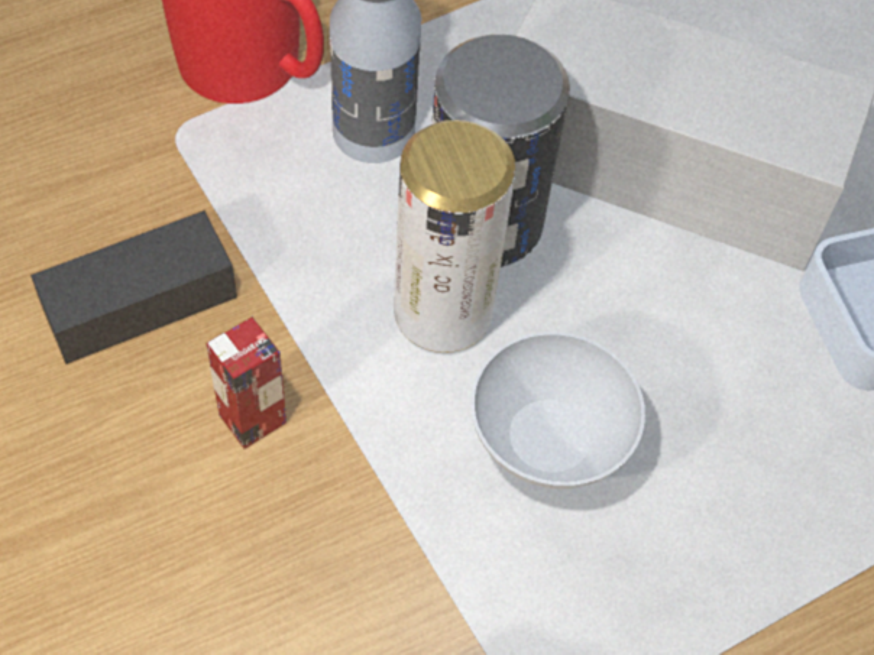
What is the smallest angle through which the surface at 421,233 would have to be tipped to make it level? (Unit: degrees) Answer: 90°.
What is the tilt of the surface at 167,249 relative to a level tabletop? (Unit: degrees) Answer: 0°.
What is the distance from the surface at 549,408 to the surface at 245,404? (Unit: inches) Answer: 6.2 inches.
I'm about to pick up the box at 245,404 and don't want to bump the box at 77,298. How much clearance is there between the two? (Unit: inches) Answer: 2.3 inches.
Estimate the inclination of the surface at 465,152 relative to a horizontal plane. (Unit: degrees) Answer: 0°.
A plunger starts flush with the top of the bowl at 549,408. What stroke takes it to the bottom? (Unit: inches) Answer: 1.2 inches.
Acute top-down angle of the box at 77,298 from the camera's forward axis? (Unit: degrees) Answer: 58°.
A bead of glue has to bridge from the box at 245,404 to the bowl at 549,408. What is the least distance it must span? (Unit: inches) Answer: 3.6 inches.
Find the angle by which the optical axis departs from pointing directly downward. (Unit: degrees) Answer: 31°.
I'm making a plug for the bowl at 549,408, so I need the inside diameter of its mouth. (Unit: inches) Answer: 3.2 inches.
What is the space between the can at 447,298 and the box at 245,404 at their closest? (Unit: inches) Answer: 3.1 inches.
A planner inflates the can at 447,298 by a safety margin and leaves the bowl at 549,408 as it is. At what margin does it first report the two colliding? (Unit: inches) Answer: 0.9 inches.
